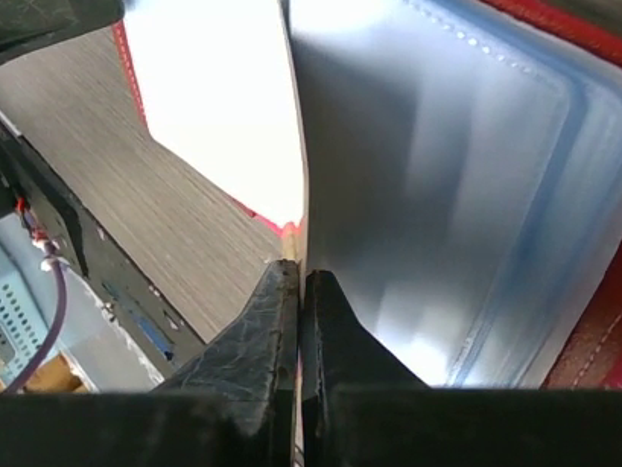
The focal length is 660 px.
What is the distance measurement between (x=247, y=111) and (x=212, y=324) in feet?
0.541

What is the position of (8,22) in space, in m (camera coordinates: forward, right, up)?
(0.163, -0.076, 0.053)

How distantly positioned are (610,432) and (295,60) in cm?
10.3

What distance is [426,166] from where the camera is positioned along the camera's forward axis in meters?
0.113

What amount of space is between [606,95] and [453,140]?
0.092 ft

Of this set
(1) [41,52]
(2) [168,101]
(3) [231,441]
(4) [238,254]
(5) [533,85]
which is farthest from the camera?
(1) [41,52]

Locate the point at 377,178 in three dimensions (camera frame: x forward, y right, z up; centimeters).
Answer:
(12.5, 1.3, 1.1)

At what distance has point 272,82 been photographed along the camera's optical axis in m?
0.141

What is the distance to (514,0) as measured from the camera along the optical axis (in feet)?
0.295

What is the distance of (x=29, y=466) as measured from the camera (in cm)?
3.2

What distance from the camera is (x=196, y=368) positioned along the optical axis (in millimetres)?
86

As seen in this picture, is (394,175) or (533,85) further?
(394,175)

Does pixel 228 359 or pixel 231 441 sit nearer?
pixel 231 441

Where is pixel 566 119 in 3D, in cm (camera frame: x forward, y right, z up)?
(8.6, 3.4, 1.5)

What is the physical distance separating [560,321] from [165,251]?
219 millimetres

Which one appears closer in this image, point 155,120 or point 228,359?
point 228,359

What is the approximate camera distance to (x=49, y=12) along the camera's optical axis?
163 mm

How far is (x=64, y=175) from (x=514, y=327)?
32.3 cm

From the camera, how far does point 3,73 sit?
0.369 metres

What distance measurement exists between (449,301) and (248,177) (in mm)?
67

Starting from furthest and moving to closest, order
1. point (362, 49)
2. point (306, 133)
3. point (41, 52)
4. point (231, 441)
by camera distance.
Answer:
point (41, 52) > point (306, 133) > point (362, 49) > point (231, 441)

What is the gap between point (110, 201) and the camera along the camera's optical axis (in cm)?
33.1

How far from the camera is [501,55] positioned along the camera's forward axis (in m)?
0.089
